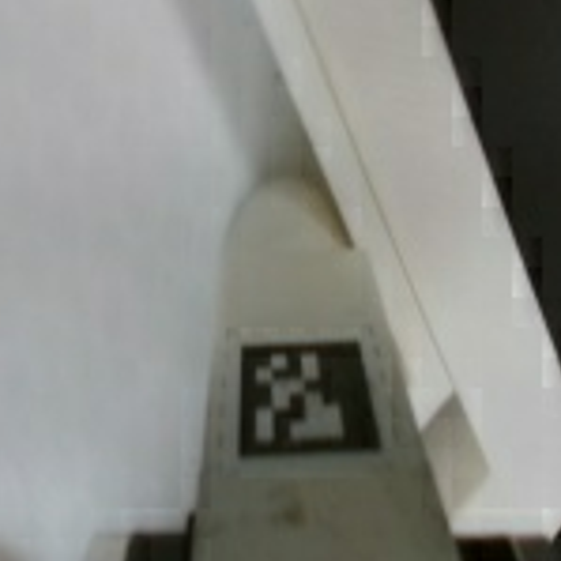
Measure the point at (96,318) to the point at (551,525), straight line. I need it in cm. 11.8 centimeters
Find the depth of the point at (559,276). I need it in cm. 16.7 centimeters
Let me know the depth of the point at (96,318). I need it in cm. 15.4 centimeters
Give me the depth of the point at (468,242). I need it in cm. 13.1 centimeters
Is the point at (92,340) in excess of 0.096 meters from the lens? Yep
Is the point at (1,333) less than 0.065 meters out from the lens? Nope
